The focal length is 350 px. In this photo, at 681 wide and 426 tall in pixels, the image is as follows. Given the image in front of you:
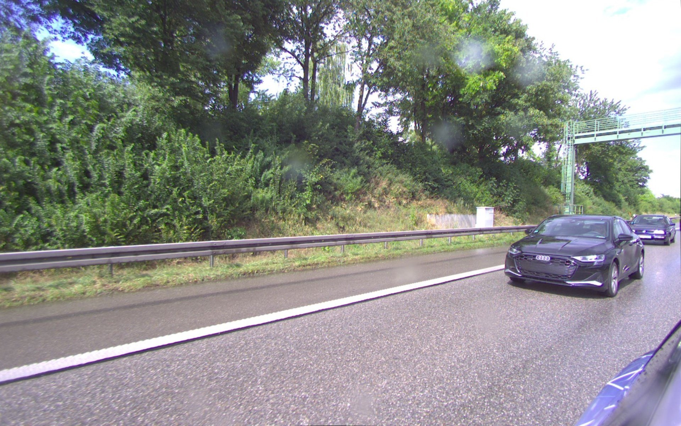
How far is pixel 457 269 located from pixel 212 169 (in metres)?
7.34

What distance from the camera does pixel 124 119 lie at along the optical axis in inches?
395

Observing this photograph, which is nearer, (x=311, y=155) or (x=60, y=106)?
(x=60, y=106)

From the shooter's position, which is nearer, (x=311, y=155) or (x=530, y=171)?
(x=311, y=155)

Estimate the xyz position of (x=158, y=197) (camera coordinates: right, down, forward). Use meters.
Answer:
(-5.11, -0.31, 10.16)

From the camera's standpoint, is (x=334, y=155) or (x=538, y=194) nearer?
(x=334, y=155)

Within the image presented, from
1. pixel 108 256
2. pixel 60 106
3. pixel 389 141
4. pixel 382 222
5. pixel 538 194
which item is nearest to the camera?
pixel 108 256

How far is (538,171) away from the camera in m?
36.4

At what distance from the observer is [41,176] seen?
335 inches

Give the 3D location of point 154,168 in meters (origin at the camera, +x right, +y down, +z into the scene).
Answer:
(-5.06, -1.08, 9.82)

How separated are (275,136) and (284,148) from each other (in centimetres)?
102

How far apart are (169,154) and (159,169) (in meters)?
1.80

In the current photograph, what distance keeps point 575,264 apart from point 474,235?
33.2 feet

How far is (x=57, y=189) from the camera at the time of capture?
846 cm

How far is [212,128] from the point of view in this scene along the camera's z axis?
14.3m

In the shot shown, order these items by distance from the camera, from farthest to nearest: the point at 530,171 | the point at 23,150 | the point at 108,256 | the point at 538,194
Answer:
the point at 530,171, the point at 538,194, the point at 23,150, the point at 108,256

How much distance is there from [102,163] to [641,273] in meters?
13.3

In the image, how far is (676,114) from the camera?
25.5 meters

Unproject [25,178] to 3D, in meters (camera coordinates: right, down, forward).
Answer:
(-7.36, -0.68, 8.34)

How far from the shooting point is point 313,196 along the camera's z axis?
14725 mm

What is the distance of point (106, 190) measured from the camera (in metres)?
9.13

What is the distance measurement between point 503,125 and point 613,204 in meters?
33.4

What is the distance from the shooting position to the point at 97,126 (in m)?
8.97
